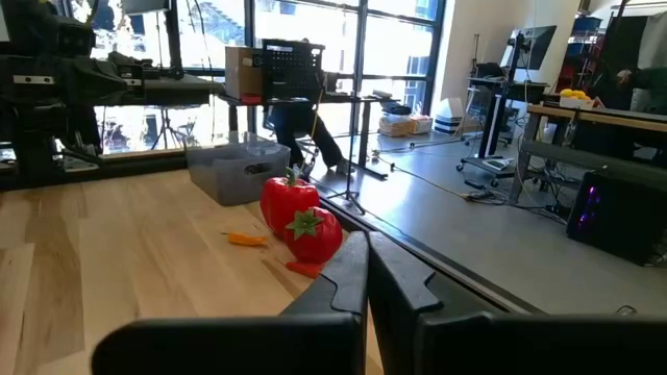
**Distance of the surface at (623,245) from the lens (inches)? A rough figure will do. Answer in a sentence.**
Relative to the camera, the surface at (623,245) sits at a depth of 86 inches.

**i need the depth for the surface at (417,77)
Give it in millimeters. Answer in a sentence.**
Measured from the camera, the surface at (417,77) is 5124 millimeters away.

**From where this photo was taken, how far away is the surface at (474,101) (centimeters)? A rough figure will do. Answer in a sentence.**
The camera sees the surface at (474,101) at a depth of 497 centimeters.

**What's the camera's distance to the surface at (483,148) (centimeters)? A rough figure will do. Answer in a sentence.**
Looking through the camera, the surface at (483,148) is about 388 centimeters away.

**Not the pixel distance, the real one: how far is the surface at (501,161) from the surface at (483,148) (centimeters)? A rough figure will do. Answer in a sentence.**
The surface at (483,148) lies at a distance from the surface at (501,161) of about 35 centimeters.

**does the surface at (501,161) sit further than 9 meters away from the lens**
No

